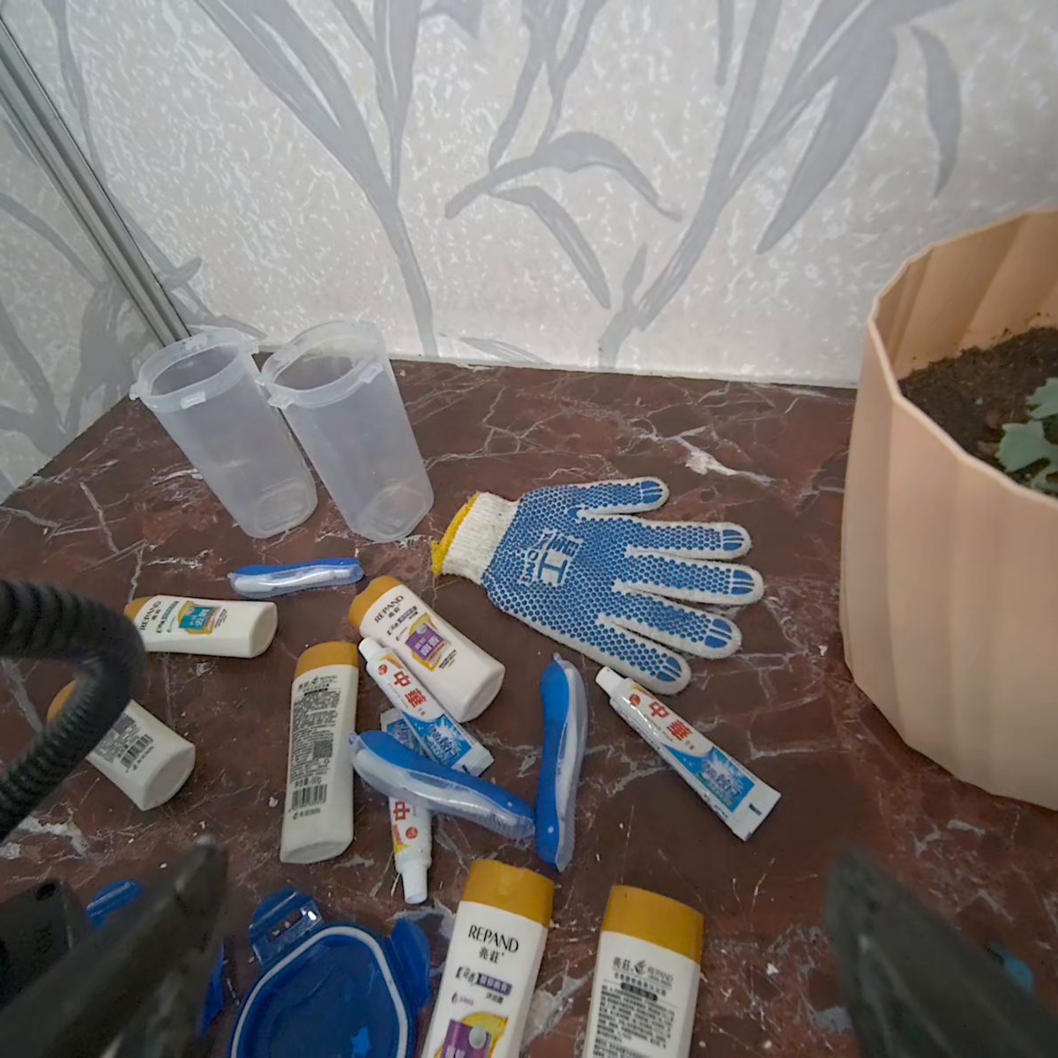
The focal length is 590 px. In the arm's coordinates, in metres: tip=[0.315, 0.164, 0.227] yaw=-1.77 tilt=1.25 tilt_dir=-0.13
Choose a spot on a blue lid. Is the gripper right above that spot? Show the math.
Blue lid: at (337, 997)
Going straight down, the gripper lands at: (627, 1053)
Gap right in the image ≈ -0.133 m
Gap up in the image ≈ 0.020 m
Image right, in the arm's axes = (cos(yaw), sin(yaw)) = (cos(-1.77), sin(-1.77)) = (-0.198, -0.980)
Image up, in the arm's axes = (-sin(yaw), cos(yaw)) = (0.980, -0.198)
Move = gap right × image right + gap up × image up = -0.133 × (-0.198, -0.980) + 0.020 × (0.980, -0.198) = (0.046, 0.126) m
Goal = tip + move = (0.315, 0.164) + (0.046, 0.126) = (0.361, 0.290) m
Length of the move = √(0.046² + 0.126²) = 0.134 m
Lined up (within 0.02 m)? 0.134 ≥ 0.02, so no
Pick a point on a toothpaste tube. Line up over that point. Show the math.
Toothpaste tube: at (742, 799)
Going straight down, the gripper lands at: (627, 1053)
Gap right in the image ≈ 0.067 m
Gap up in the image ≈ 0.090 m
Image right, in the arm's axes = (cos(yaw), sin(yaw)) = (cos(-1.77), sin(-1.77)) = (-0.198, -0.980)
Image up, in the arm's axes = (-sin(yaw), cos(yaw)) = (0.980, -0.198)
Move = gap right × image right + gap up × image up = 0.067 × (-0.198, -0.980) + 0.090 × (0.980, -0.198) = (0.075, -0.083) m
Goal = tip + move = (0.315, 0.164) + (0.075, -0.083) = (0.390, 0.081) m
Length of the move = √(0.075² + (-0.083)²) = 0.112 m
Lined up to begin with (within 0.02 m)? 0.112 ≥ 0.02, so no
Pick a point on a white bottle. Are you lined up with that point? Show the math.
White bottle: at (324, 677)
Going straight down, the gripper lands at: (627, 1053)
Gap right in the image ≈ -0.165 m
Gap up in the image ≈ 0.168 m
Image right, in the arm's axes = (cos(yaw), sin(yaw)) = (cos(-1.77), sin(-1.77)) = (-0.198, -0.980)
Image up, in the arm's axes = (-sin(yaw), cos(yaw)) = (0.980, -0.198)
Move = gap right × image right + gap up × image up = -0.165 × (-0.198, -0.980) + 0.168 × (0.980, -0.198) = (0.197, 0.128) m
Goal = tip + move = (0.315, 0.164) + (0.197, 0.128) = (0.512, 0.292) m
Length of the move = √(0.197² + 0.128²) = 0.235 m
Lined up (within 0.02 m)? 0.235 ≥ 0.02, so no
